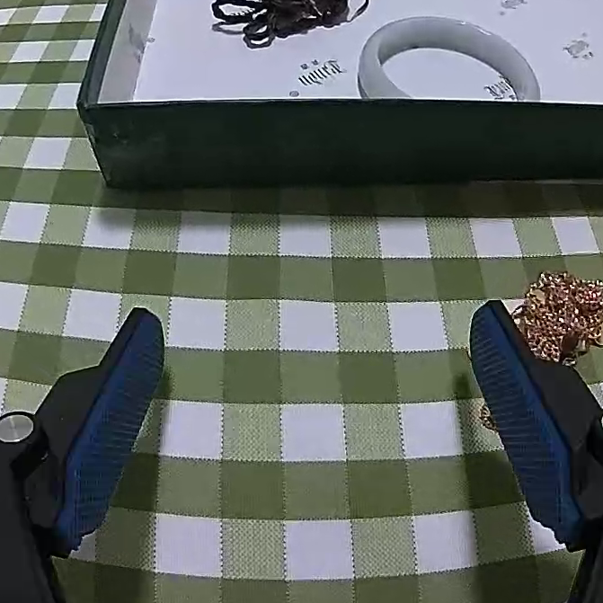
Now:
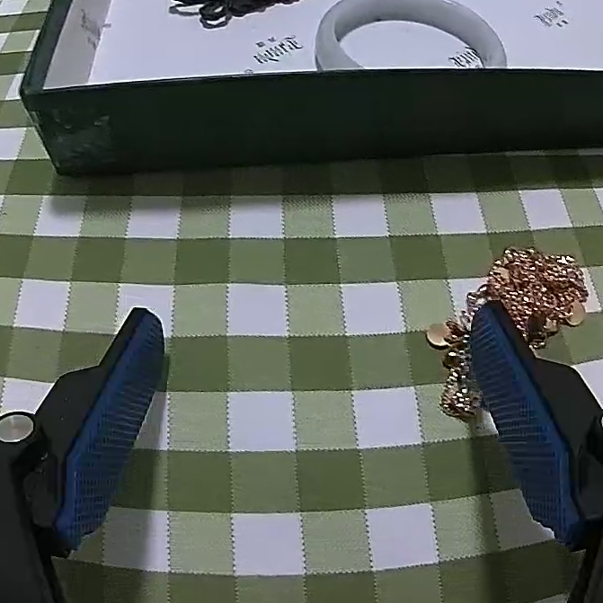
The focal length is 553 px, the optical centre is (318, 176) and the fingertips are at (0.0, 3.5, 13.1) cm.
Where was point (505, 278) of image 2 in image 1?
[541, 301]
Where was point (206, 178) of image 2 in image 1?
[254, 196]
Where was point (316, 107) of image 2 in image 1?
[362, 132]
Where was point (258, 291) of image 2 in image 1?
[309, 308]
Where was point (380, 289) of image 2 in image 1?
[424, 308]
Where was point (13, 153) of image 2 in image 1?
[57, 162]
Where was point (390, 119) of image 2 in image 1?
[435, 146]
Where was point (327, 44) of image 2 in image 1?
[371, 70]
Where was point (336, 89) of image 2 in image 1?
[382, 116]
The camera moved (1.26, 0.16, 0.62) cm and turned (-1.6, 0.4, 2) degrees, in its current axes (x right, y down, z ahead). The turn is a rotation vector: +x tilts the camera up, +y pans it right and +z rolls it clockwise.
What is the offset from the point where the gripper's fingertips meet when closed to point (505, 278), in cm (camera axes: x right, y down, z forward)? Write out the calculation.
Same point in image 1: (541, 301)
Lens distortion: too large to triangulate
Estimated depth ≈ 13.5 cm
Right of the camera ≈ 4.8 cm
Down from the camera ≈ 2.6 cm
Offset = (right, down, depth) - fingertips = (4.8, 2.6, 13.5) - (0.0, 3.5, 13.1) = (4.8, -0.9, 0.4) cm
Between the fingers? maybe
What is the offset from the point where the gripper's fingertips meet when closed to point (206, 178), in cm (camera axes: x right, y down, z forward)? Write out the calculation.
Same point in image 1: (254, 196)
Lens distortion: small
Without the rotation = (254, 196) rotated by (1.6, -0.4, -2) degrees = (251, 183)
Parallax in x = 251 - 206 = 45 px
Pixels from centre = 251 - 318 = -67 px
Depth = (focal length · move right - pixels from centre · move ahead) / parallax = (553 · 1.26 - (-67) · 0.62) / 45 = (696.78 - (-41.54)) / 45 = 738.32 / 45 = 16.4 cm
Right of the camera = (x - centre x) · depth / focal length = (206 - 318) · 16.4 / 553 = -3.3 cm
Down from the camera = (y - centre y) · depth / focal length = (178 - 176) · 16.4 / 553 = 0.1 cm
Offset = (right, down, depth) - fingertips = (-3.3, 0.1, 16.4) - (0.0, 3.5, 13.1) = (-3.3, -3.4, 3.3) cm
Between the fingers? no
